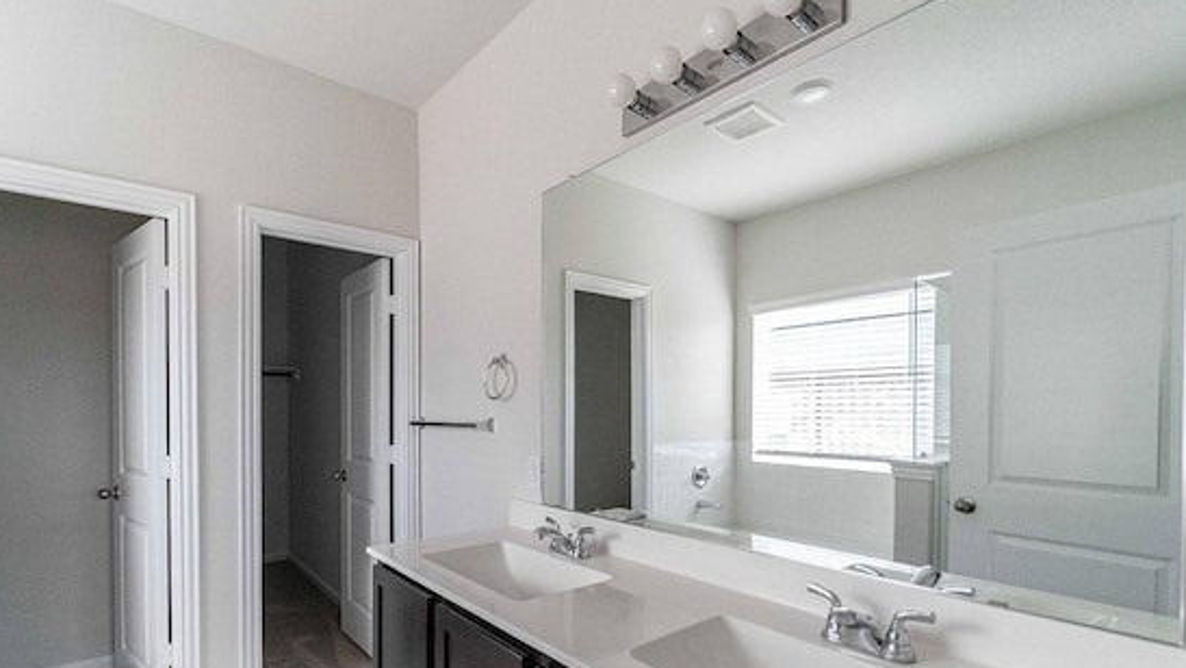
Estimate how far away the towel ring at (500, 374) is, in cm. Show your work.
Edge pixels: (500, 353), (500, 401)
Real span: about 19.8 cm
Apparent span = 401 - 353 = 48 px
Focal length: about 580 px
Depth = focal length * real span / apparent span = 580 * 19.8 / 48 = 239.2 cm
